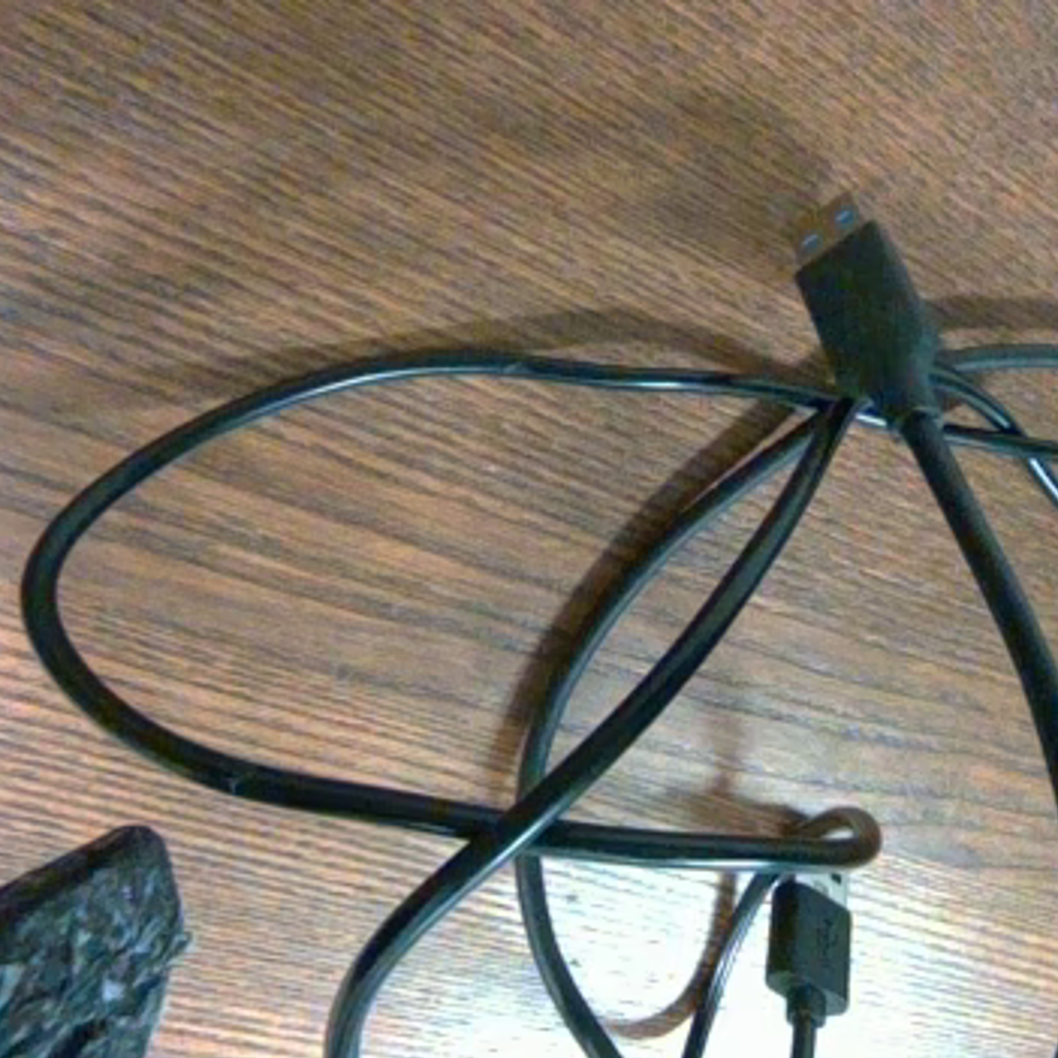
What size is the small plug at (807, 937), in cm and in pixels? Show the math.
Physical span ≈ 2.5 cm
Opposite edges: (807, 875), (807, 1017)
Span in pixels = 1017 - 875 = 142 px
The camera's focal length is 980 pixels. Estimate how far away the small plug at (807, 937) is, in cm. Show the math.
Distance from the camera = focal length * physical span / span in pixels = 980 * 2.5 / 142 = 17.3 cm
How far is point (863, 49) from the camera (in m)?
0.16
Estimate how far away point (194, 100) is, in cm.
12.4
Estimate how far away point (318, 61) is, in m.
0.13
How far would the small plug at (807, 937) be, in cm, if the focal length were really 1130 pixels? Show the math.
Distance from the camera = focal length * physical span / span in pixels = 1130 * 2.5 / 142 = 19.9 cm
